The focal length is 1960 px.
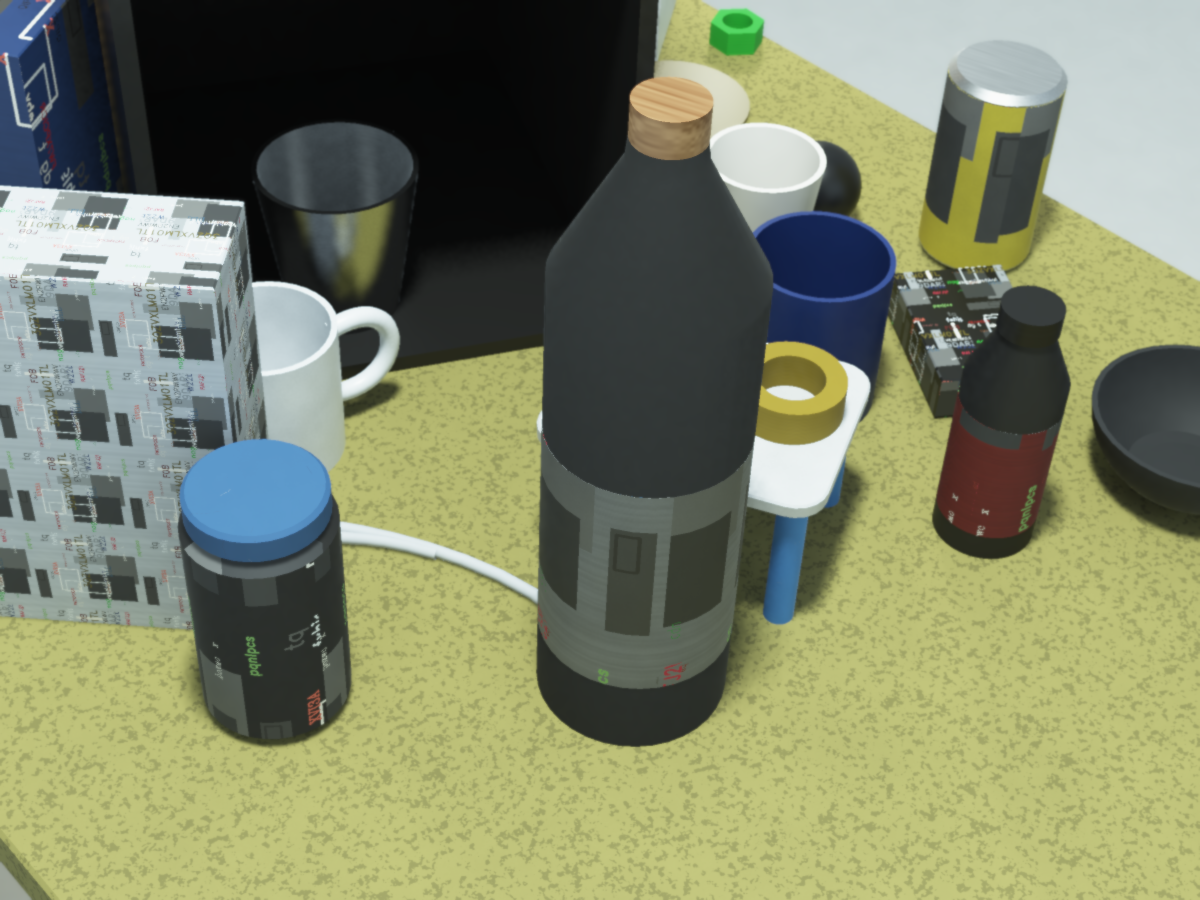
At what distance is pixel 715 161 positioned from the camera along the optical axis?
1.10 metres

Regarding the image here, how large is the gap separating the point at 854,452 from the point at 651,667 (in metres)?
0.23

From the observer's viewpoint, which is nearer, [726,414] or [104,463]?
[726,414]

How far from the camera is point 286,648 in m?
0.83

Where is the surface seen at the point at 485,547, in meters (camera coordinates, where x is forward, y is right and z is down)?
(0.968, -0.057, 0.048)

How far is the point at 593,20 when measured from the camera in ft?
3.41

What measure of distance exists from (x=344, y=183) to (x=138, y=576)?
0.934 feet

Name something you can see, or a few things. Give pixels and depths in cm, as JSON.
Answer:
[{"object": "jar", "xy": [266, 587], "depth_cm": 80.3}, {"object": "cup", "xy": [339, 180], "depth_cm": 108.1}]

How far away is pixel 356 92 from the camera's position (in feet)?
4.10

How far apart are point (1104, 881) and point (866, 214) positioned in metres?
0.48

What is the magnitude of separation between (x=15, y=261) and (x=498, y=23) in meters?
0.53

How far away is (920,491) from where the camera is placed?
39.73 inches

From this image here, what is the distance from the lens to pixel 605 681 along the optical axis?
0.85 metres

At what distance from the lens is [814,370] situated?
928mm

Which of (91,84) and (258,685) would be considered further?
(91,84)

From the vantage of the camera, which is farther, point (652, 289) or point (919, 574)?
point (919, 574)

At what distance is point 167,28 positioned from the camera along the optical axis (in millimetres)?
1215

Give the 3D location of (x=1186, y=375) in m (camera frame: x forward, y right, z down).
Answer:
(1.043, 0.312, -0.040)
